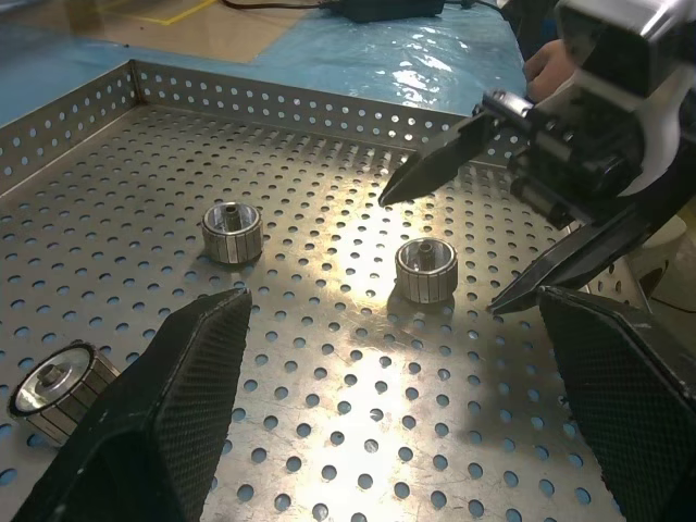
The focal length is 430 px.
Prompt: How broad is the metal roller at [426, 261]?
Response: 3.5 centimetres

